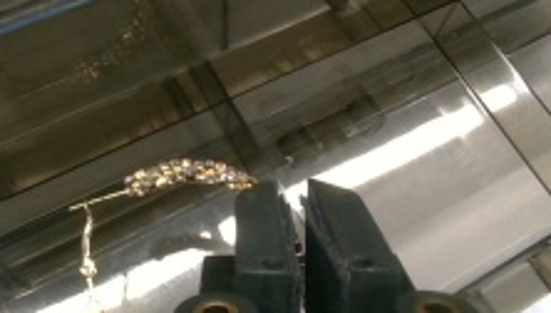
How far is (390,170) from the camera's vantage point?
19.2 cm

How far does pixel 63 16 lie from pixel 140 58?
0.020 meters

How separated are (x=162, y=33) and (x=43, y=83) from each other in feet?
0.078

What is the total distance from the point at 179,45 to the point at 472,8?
4.17 inches

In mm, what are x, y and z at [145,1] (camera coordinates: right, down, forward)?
(-23, -27, 94)

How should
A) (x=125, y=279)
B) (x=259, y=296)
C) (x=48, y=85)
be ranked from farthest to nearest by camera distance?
(x=125, y=279), (x=48, y=85), (x=259, y=296)

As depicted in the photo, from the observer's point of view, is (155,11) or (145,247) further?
(145,247)

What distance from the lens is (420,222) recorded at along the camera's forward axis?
7.23 inches

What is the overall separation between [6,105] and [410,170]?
5.42 inches

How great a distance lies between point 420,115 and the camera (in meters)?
0.204

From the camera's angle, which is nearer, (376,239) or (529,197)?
(376,239)

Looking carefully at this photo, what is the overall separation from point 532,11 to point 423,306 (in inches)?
6.33

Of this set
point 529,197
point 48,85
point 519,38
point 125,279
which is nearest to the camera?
point 48,85

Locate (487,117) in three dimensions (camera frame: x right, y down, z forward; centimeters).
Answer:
(7.8, -1.4, 20.6)

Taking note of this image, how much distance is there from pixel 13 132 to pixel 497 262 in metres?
0.151

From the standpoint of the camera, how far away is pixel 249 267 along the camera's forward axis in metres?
0.076

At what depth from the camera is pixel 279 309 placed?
0.076 m

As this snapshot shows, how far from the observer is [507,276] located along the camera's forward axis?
123 mm

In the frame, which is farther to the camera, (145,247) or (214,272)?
(145,247)

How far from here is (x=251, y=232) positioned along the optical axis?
8.6 cm

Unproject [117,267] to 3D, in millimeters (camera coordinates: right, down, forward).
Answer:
(-50, 35, 164)

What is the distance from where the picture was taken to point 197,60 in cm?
11.4

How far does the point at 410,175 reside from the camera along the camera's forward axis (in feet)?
0.629
